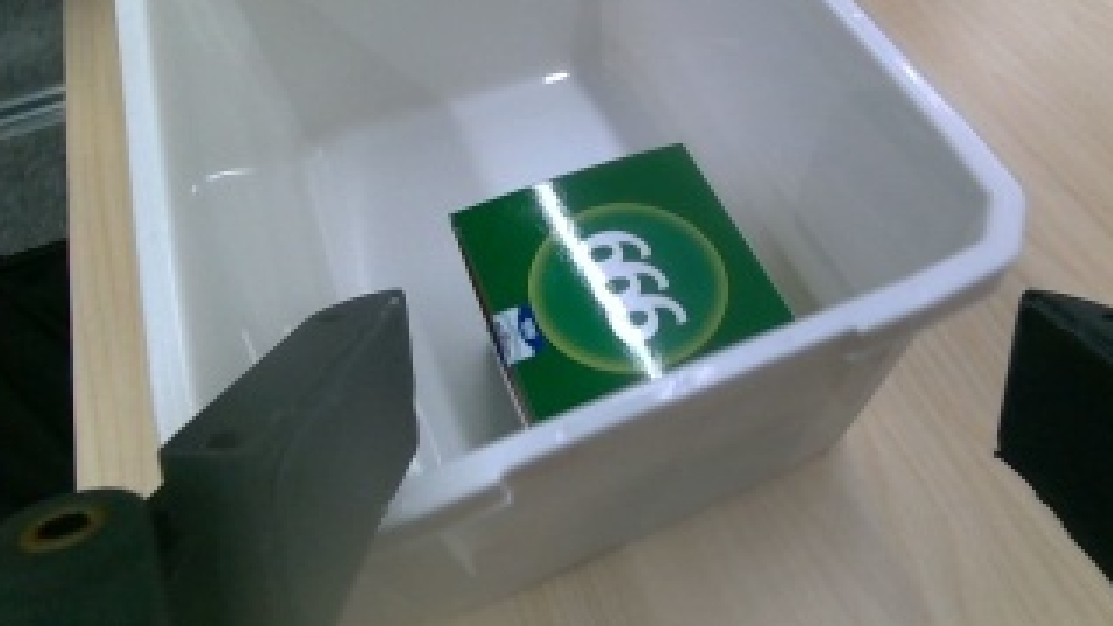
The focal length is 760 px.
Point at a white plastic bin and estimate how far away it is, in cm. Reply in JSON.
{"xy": [929, 152], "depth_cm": 18.1}
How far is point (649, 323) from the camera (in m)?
0.202
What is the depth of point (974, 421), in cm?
27.7
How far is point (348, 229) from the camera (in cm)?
31.6
